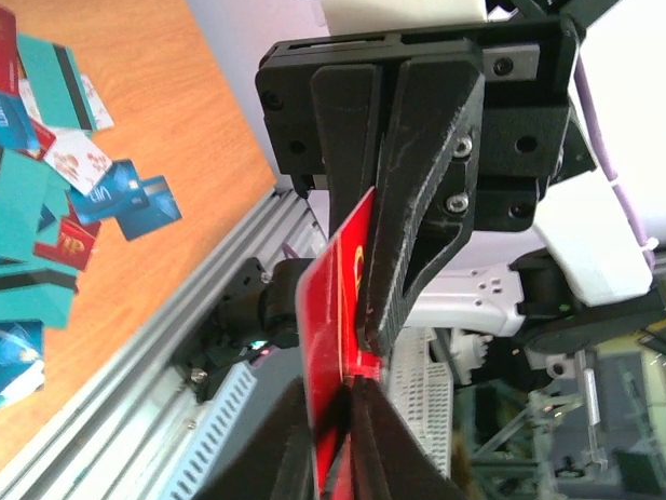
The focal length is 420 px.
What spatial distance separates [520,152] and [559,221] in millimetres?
175

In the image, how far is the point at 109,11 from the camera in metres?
0.461

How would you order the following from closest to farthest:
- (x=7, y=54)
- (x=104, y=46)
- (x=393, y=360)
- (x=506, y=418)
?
(x=7, y=54)
(x=104, y=46)
(x=393, y=360)
(x=506, y=418)

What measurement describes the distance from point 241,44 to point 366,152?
2.030 feet

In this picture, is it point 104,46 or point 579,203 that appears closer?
point 579,203

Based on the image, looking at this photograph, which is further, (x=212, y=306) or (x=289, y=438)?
(x=212, y=306)

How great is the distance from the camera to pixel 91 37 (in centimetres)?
43.2

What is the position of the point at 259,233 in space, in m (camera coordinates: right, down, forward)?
(-0.108, -0.024, 0.623)

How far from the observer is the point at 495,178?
15.0cm

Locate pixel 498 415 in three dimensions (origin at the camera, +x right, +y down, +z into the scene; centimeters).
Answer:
(134.7, 134.8, 343.8)

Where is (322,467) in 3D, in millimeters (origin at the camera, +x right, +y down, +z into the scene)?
(-2, 40, 78)

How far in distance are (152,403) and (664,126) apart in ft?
2.164

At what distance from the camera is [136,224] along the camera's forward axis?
17.09 inches

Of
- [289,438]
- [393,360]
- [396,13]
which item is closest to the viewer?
[289,438]

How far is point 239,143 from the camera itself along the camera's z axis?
24.74 inches

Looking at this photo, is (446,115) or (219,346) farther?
(219,346)

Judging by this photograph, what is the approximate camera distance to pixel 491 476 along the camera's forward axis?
10.166 feet

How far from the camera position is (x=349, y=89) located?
0.379 ft

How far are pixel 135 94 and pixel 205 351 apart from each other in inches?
11.70

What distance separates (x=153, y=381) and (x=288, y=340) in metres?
0.141

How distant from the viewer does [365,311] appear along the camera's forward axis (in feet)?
0.305

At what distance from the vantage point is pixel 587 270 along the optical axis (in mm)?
331

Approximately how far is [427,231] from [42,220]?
0.345m
